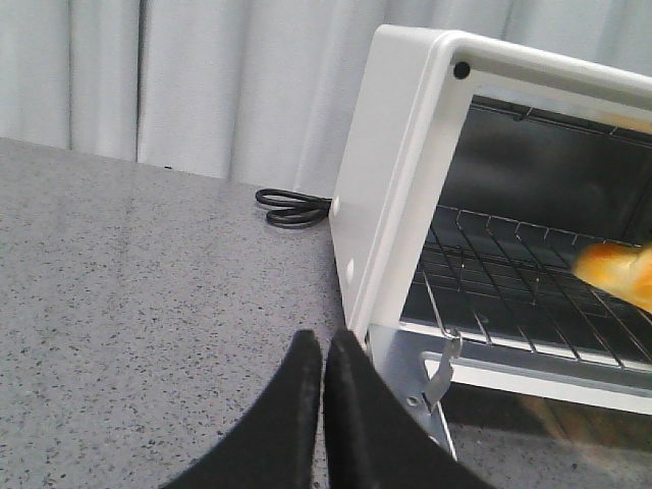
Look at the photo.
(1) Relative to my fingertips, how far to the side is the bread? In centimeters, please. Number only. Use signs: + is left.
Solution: -17.5
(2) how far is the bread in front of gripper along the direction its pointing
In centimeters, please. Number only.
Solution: 17.3
